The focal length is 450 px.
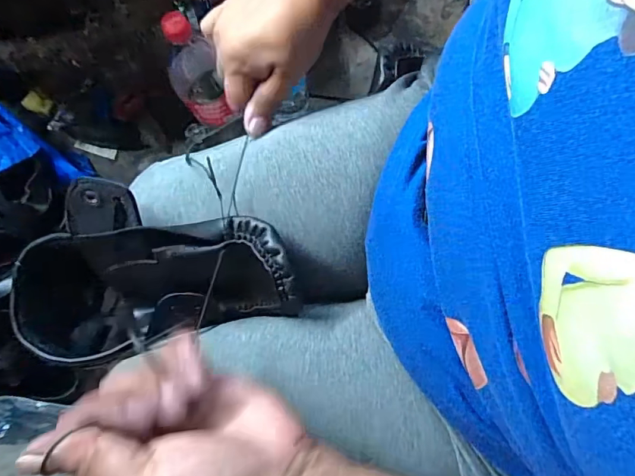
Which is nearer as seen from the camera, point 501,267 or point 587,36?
point 587,36

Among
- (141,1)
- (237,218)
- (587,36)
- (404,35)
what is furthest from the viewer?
(404,35)

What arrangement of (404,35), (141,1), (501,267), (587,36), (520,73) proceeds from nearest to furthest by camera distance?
(587,36), (520,73), (501,267), (141,1), (404,35)

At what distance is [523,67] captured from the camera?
15.4 cm

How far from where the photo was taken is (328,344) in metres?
0.309

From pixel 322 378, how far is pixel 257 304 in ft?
0.262

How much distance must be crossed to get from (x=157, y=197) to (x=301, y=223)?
108 millimetres

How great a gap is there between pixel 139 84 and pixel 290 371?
644mm

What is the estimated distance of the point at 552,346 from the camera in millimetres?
156

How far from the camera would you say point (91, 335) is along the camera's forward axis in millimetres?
383

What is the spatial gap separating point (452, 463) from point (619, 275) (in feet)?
0.647

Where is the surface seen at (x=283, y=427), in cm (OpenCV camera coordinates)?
(-1.7, 9.2, 21.9)

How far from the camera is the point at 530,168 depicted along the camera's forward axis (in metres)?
0.156

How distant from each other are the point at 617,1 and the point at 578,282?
0.083 meters

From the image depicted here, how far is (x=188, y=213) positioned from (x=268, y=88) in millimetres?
110

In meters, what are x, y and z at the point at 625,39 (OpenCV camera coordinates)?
(0.087, -0.056, 0.126)

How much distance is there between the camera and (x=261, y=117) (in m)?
0.345

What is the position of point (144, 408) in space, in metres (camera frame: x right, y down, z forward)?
(-0.078, 0.077, 0.204)

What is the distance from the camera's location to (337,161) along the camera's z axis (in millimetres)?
319

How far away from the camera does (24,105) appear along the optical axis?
0.740 metres

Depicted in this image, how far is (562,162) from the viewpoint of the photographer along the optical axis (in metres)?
0.143

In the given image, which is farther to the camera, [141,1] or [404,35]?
[404,35]

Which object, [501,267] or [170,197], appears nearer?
[501,267]
